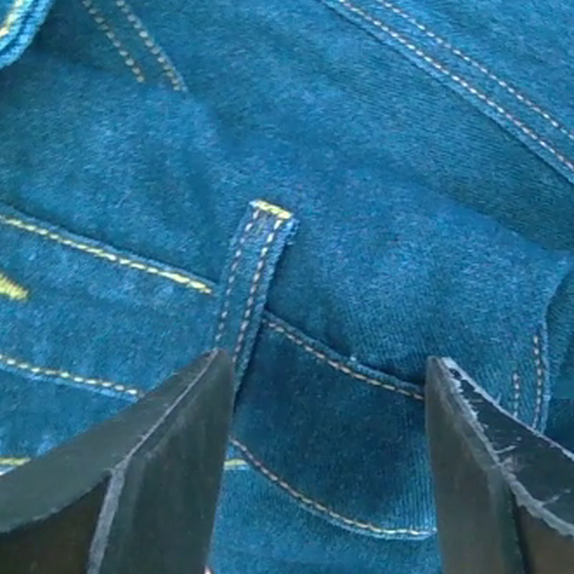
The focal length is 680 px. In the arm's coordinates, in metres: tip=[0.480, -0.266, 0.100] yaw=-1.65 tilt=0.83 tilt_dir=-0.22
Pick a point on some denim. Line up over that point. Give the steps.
Denim: at (243, 104)
Going straight down, the gripper lands at: (326, 368)
Offset right in the image ≈ -0.018 m
Offset up in the image ≈ 0.063 m
Image right, in the arm's axes = (cos(yaw), sin(yaw)) = (cos(-1.65), sin(-1.65)) = (-0.079, -0.997)
Image up, in the arm's axes = (-sin(yaw), cos(yaw)) = (0.997, -0.079)
Move = offset right × image right + offset up × image up = -0.018 × (-0.079, -0.997) + 0.063 × (0.997, -0.079) = (0.064, 0.013) m
New position = tip + move = (0.480, -0.266) + (0.064, 0.013) = (0.544, -0.253) m
Distance to move = √(0.064² + 0.013²) = 0.065 m
Lined up before moving (within 0.02 m)? 0.065 ≥ 0.02, so no
